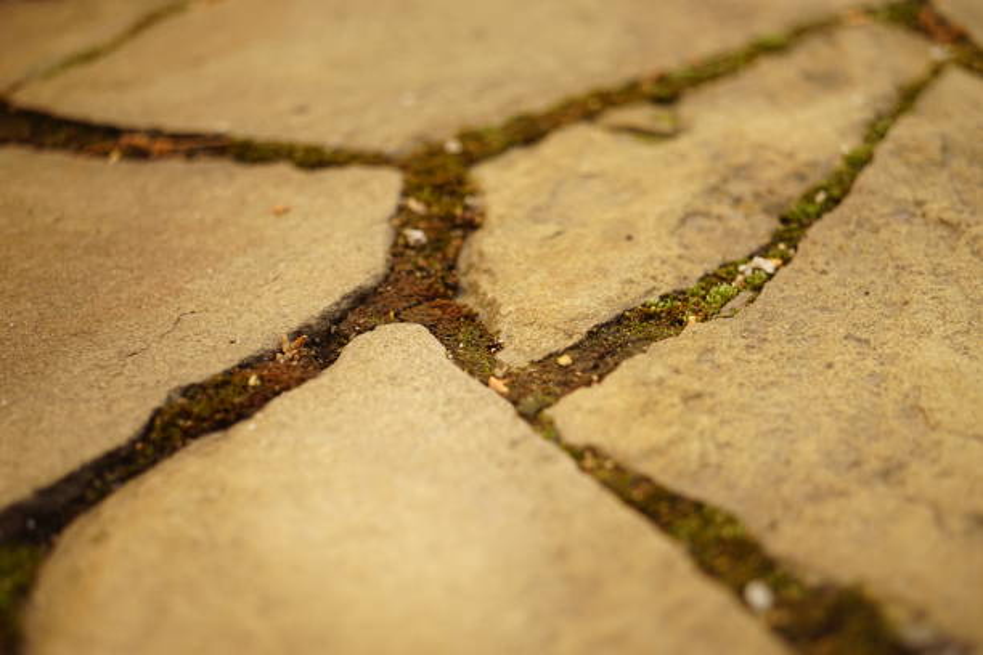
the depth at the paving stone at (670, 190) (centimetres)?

46.6 centimetres

